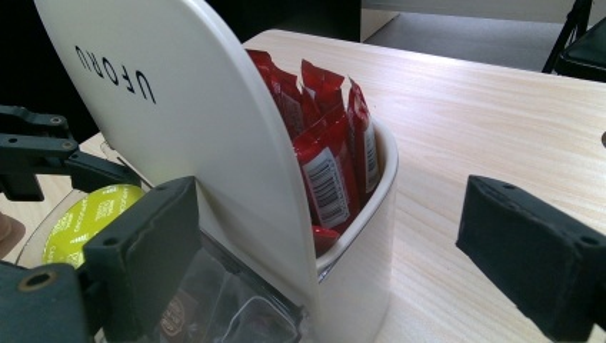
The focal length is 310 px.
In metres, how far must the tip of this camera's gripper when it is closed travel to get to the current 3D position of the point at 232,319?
0.063

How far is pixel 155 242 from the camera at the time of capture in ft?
0.218

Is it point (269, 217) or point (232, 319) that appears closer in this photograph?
point (269, 217)

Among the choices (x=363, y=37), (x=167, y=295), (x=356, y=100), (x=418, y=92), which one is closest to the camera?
(x=167, y=295)

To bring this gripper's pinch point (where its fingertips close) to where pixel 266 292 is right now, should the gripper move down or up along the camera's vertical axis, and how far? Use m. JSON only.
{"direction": "down", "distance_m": 0.038}

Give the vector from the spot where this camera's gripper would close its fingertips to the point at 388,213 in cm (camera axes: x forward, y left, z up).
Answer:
(0.4, -2.3, -0.9)

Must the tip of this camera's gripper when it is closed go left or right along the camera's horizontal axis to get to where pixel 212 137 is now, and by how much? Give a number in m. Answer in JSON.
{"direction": "left", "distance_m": 0.031}

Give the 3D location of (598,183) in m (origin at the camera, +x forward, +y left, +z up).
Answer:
(0.236, -0.226, -0.010)

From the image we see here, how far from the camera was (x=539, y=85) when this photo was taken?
0.327m

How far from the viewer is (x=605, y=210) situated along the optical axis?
22.0 cm

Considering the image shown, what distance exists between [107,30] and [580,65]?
96.9 centimetres

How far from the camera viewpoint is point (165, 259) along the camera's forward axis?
71 mm

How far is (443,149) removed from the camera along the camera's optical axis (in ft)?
0.961

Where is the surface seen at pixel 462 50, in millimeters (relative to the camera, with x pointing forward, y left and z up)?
(1545, -800, 603)

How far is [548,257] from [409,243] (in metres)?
0.177

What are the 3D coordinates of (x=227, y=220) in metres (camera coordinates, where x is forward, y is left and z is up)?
(0.088, 0.021, -0.014)

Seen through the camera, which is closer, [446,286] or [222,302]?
[222,302]

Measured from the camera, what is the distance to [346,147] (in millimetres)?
111

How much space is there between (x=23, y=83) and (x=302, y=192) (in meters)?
0.853

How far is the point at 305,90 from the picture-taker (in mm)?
124

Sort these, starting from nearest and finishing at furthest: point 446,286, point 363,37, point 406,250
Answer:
point 446,286, point 406,250, point 363,37

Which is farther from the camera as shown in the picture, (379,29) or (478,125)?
(379,29)

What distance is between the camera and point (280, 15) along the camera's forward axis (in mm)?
1049

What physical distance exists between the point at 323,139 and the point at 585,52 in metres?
0.951

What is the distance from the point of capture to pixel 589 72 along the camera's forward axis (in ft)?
2.338

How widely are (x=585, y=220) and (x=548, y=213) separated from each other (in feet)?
0.693

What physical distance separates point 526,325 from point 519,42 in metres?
1.743
